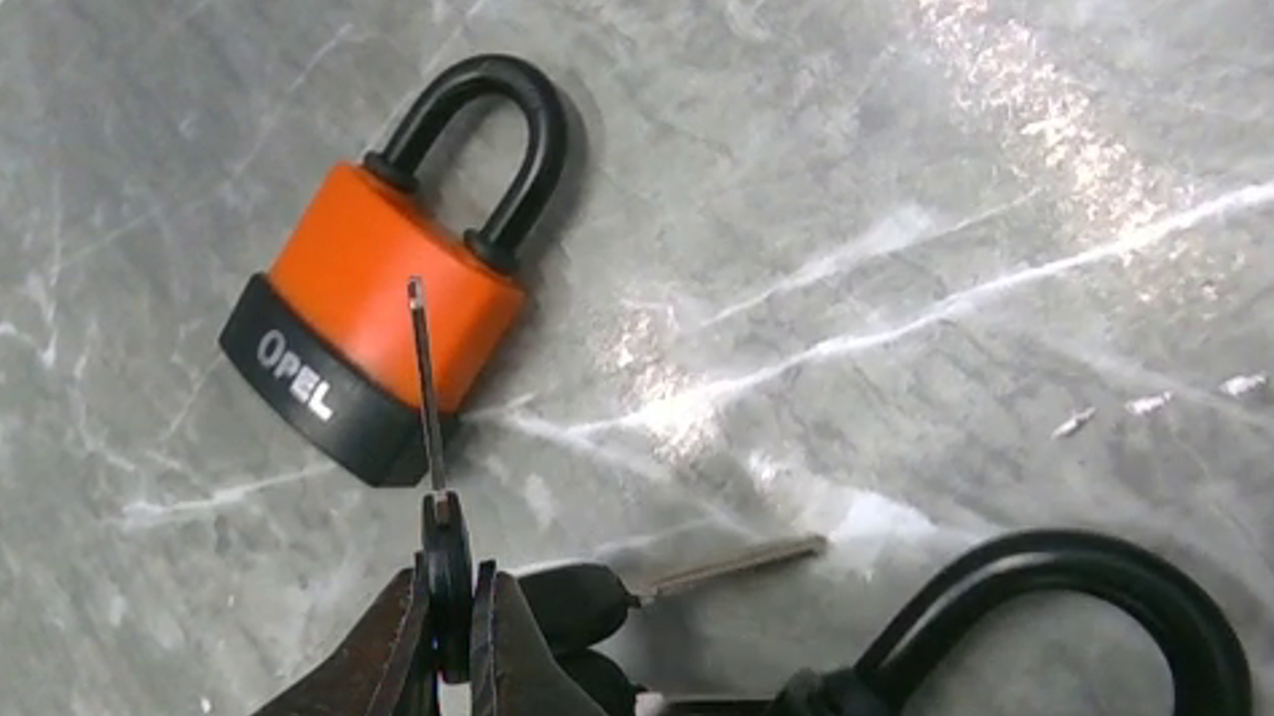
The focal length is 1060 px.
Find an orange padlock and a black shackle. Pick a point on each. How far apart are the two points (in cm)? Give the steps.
Orange padlock: at (317, 333), depth ≈ 18.2 cm
Black shackle: at (470, 79), depth ≈ 17.9 cm
Gap across the image ≈ 5.0 cm
Depth gap = 18.2 - 17.9 = 0.3 cm
Total distance = √(gap across the image² + depth gap²) = √(5.0² + 0.3²) = 5.0 cm
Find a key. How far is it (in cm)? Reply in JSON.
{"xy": [577, 599], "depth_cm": 15.9}
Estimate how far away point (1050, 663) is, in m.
0.146
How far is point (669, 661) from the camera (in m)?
0.176
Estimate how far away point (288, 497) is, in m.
0.218
